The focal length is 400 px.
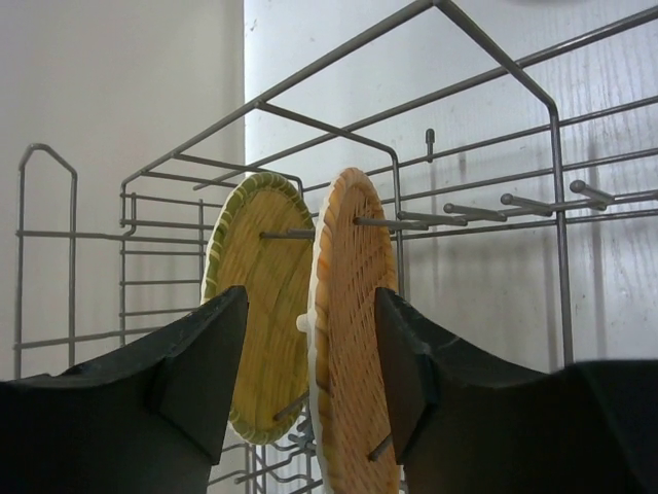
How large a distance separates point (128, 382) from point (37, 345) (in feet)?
1.108

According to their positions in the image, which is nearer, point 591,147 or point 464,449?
point 464,449

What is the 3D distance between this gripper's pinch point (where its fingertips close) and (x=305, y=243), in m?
0.180

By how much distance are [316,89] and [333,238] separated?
0.330 meters

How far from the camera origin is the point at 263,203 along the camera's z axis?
25.9 cm

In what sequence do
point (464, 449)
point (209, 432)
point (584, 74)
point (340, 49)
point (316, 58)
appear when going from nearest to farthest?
1. point (464, 449)
2. point (209, 432)
3. point (340, 49)
4. point (584, 74)
5. point (316, 58)

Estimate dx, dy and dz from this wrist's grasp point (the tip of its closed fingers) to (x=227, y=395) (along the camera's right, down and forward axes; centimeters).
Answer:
(-2.6, 2.8, -2.6)

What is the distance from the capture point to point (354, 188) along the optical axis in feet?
0.616

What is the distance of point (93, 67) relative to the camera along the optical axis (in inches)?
16.83

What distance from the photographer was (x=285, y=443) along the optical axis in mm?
410

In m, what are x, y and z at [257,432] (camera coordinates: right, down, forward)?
(-0.043, 0.105, 0.233)

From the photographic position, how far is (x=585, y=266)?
242 millimetres

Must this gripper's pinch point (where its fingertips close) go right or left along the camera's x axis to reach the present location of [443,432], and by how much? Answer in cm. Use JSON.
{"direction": "right", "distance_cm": 2.5}

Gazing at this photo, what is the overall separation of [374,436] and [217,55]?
20.48 inches

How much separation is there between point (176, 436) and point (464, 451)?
5.6 centimetres

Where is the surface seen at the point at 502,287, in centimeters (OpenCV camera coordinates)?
(11.9, 2.4, 27.9)

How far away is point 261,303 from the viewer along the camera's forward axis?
0.257 metres

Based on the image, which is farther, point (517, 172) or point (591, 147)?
point (517, 172)

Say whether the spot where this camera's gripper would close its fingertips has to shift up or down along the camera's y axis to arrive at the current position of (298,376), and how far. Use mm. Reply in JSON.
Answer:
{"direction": "down", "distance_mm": 75}

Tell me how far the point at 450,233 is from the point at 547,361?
110mm

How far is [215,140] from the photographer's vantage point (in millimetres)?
526

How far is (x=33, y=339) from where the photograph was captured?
0.372 metres

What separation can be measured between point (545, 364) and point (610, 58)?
19.1 cm

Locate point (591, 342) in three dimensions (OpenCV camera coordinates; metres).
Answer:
(0.156, 0.053, 0.237)

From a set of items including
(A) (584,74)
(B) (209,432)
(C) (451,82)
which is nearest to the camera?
(B) (209,432)

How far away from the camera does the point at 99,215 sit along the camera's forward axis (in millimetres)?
420

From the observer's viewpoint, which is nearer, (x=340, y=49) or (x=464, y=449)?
(x=464, y=449)
